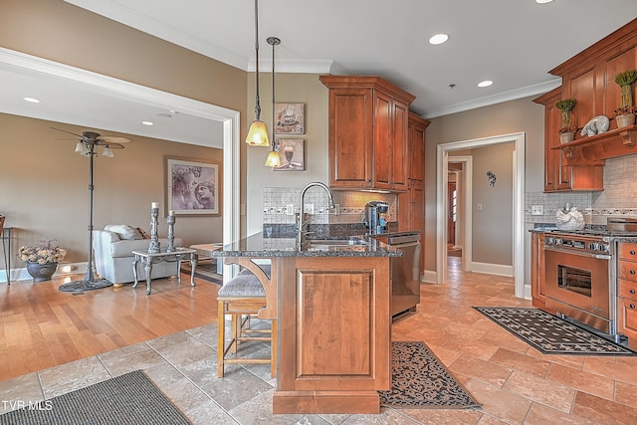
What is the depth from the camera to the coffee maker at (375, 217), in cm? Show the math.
Opposite edges: (377, 201), (377, 234)
Real span across the line of sight ≈ 36.3 cm
Apparent span = 234 - 201 = 33 px
Focal length ≈ 310 px
Distance from the camera = focal length * real span / apparent span = 310 * 36.3 / 33 = 341.0 cm
